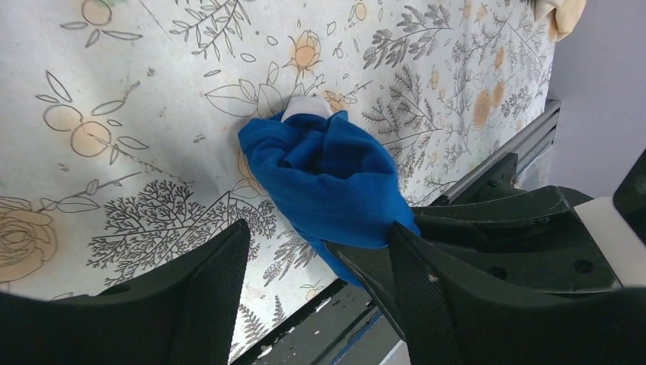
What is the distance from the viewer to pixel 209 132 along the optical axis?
0.14m

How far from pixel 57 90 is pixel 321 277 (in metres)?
0.17

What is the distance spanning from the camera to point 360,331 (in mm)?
271

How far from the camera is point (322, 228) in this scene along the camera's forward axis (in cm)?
14.3

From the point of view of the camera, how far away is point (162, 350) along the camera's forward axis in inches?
2.74

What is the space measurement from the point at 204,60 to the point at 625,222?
0.21 m

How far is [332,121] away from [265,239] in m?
0.08

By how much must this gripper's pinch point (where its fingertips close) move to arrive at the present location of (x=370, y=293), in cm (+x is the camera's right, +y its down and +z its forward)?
(2.7, 3.9, 2.6)

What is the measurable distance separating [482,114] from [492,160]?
75 mm

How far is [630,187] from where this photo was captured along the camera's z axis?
16.0 centimetres

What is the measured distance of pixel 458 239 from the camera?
17.3 centimetres

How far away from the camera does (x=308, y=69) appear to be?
0.17 metres

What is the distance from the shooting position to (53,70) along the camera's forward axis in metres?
0.10

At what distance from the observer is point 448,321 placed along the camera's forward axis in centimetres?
8.1

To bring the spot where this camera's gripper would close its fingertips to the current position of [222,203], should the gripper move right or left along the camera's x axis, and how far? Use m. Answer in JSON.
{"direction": "left", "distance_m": 0.047}

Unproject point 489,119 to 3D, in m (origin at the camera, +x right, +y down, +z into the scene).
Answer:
(0.180, -0.072, 0.355)

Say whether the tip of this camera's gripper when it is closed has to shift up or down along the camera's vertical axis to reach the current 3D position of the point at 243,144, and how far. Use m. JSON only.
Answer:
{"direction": "up", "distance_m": 0.037}

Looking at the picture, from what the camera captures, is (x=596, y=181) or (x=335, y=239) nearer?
(x=335, y=239)

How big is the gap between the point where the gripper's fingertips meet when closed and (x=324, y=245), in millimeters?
23

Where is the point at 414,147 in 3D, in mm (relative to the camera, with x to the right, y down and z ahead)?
(71, -31, 262)

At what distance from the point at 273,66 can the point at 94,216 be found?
0.10 m

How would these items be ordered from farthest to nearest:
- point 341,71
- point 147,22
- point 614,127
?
1. point 614,127
2. point 341,71
3. point 147,22

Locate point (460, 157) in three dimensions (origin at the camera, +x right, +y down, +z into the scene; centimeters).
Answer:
(13.6, -2.8, 32.8)

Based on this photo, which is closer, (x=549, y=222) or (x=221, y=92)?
(x=221, y=92)

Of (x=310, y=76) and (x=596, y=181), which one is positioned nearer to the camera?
(x=310, y=76)

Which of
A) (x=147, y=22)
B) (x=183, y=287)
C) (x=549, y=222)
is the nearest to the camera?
(x=183, y=287)

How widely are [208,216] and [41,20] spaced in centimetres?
9.0
